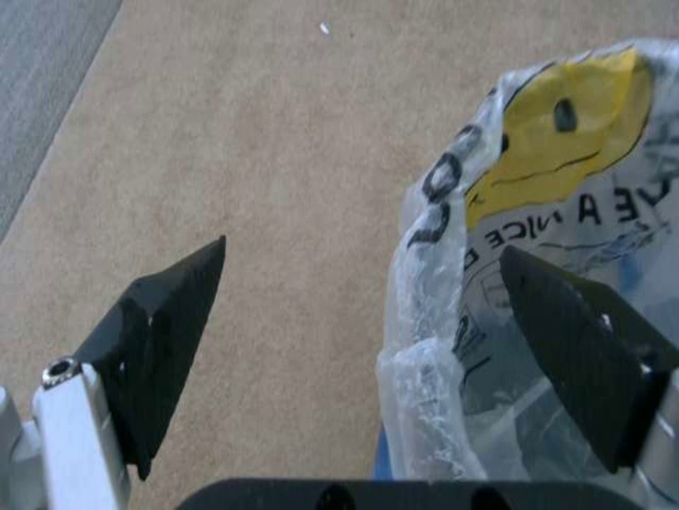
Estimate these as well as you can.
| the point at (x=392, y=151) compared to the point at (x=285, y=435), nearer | point at (x=285, y=435) |
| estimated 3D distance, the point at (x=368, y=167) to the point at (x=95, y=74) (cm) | 58 |
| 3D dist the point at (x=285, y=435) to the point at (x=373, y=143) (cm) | 32 |
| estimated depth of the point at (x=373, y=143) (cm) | 51 |
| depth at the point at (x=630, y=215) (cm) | 22 |
